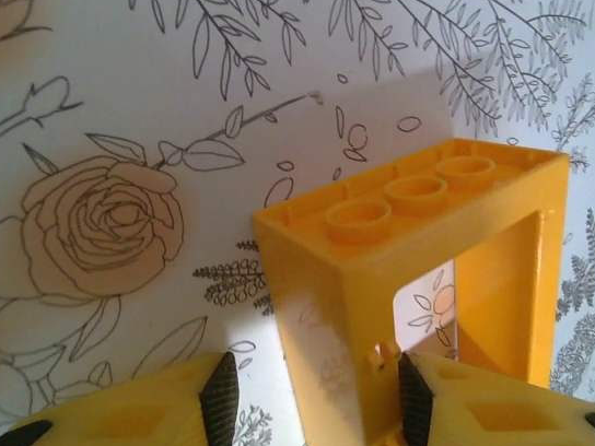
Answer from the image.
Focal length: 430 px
**Question:** Quick one: depth of point x=222, y=383 in centimetres? Leave out the unit.
**Answer:** 8.3

**Question:** Find the distance between point x=237, y=10 and point x=112, y=379. (Unit: centimetres) Leave out the unit.
**Answer:** 7.4

**Question:** Say the depth of point x=28, y=266. (Unit: centimetres) Leave out the unit.
**Answer:** 7.0

**Question:** How far is point x=334, y=70 from where the picture was taken in centimetres? Leave out the unit.
**Answer:** 9.0

**Question:** Any idea how far point x=334, y=70 is from point x=28, y=266 in centimetres? Leave out the unit.
**Answer:** 6.8

**Question:** How far away does point x=492, y=326 sit from the point where this was shot in centimetres? Leave out the unit.
**Answer:** 12.6

